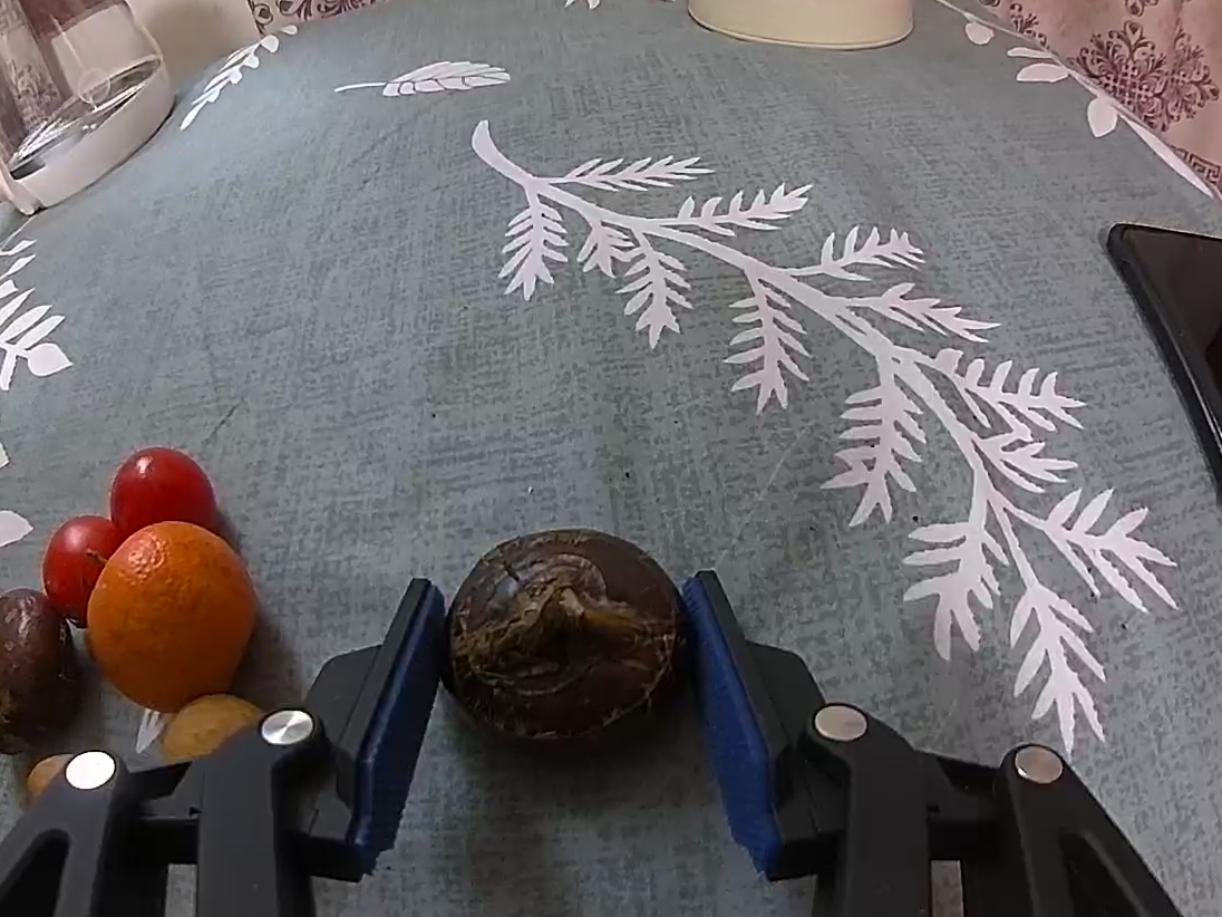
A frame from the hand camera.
(1) Not the length, the width: how wide is the dark round fruit at (564, 623)?
Solution: 37mm
(2) I'd like the distance from the camera to the dark round fruit at (564, 623).
Solution: 101mm
